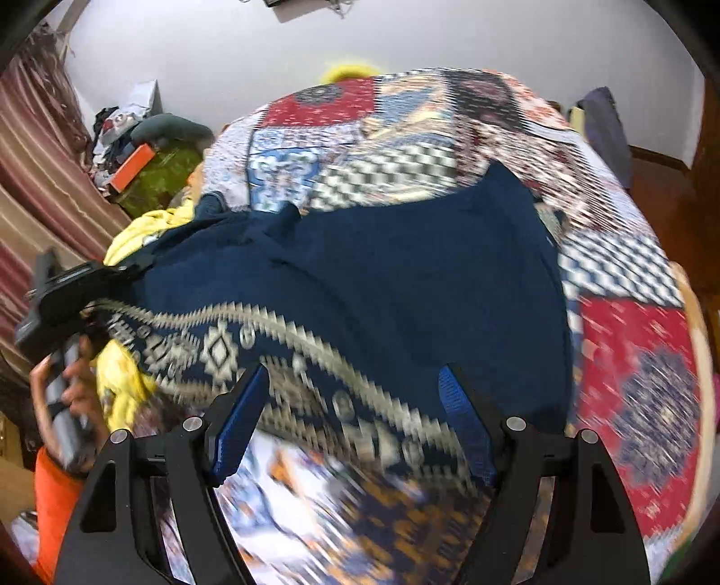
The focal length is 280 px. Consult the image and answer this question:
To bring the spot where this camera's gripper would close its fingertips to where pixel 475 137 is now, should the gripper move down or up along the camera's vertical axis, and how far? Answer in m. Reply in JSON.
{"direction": "up", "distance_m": 0.263}

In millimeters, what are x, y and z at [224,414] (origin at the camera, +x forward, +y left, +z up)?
(76, 40, -37)

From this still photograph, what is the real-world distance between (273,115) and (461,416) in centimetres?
58.5

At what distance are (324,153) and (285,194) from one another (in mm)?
98

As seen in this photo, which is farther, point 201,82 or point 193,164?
point 193,164

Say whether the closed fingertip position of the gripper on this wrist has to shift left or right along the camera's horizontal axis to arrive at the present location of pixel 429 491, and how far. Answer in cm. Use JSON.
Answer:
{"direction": "right", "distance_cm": 4.8}

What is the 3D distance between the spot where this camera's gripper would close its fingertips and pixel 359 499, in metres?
0.10

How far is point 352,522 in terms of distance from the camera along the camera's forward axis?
0.444 ft

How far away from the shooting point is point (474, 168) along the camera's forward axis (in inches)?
12.03

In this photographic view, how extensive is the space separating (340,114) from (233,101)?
3.470ft

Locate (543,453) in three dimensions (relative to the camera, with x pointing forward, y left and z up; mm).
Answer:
(54, -53, -43)

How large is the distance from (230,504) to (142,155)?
1470 mm

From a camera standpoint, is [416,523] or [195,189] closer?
[416,523]

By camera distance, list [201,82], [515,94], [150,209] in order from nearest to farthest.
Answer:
[515,94] → [201,82] → [150,209]

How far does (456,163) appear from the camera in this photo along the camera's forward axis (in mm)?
303

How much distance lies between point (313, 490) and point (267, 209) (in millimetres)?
428

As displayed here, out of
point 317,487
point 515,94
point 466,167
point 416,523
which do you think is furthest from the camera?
point 515,94

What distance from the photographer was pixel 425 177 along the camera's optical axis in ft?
1.00

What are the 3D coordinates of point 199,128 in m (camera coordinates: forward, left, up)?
(1.140, 0.829, 0.923)

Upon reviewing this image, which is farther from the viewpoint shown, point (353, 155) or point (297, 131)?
point (297, 131)

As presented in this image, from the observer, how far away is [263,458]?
183 mm

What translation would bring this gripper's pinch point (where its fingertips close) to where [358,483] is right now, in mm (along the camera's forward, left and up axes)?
(25, -4, -87)

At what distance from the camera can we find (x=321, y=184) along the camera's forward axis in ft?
1.22

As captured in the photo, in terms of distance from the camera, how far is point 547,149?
0.980ft

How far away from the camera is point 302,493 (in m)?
0.16

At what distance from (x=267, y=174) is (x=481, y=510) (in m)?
0.52

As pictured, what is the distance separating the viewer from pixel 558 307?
0.543ft
